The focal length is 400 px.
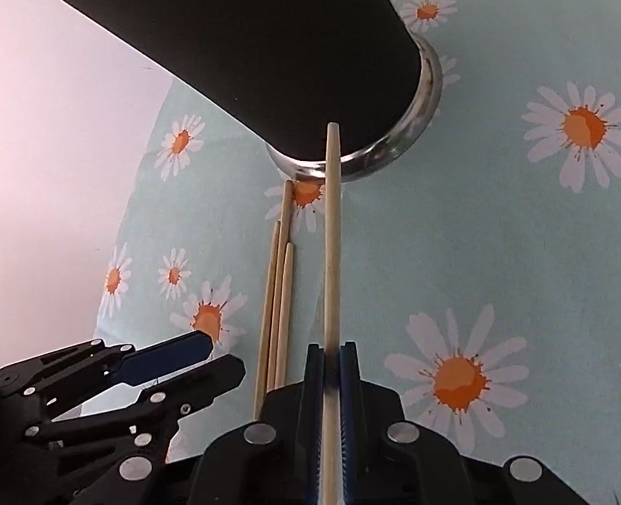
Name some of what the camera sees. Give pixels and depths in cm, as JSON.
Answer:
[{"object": "holder", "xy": [262, 18], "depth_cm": 12.2}]

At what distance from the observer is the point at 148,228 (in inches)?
12.13

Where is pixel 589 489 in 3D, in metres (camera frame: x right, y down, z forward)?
(0.114, 0.098, 0.111)

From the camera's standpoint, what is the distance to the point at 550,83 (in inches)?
6.41

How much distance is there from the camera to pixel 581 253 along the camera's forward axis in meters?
0.140

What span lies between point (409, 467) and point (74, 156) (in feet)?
4.954

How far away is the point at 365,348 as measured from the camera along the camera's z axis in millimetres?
185

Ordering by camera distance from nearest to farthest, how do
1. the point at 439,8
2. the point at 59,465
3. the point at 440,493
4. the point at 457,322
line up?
the point at 440,493 < the point at 59,465 < the point at 457,322 < the point at 439,8

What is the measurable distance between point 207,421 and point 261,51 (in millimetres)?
207

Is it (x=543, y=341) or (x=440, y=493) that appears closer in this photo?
(x=440, y=493)

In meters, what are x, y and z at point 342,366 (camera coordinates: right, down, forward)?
(0.009, 0.032, 0.107)

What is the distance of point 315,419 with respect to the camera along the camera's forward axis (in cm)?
8.4

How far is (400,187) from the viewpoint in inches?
7.73

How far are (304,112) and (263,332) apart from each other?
0.383 ft

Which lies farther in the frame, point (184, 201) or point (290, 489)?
point (184, 201)

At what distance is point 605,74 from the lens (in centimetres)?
14.6

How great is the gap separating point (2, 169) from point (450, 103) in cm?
139.3

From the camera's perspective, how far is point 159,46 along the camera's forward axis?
133 millimetres
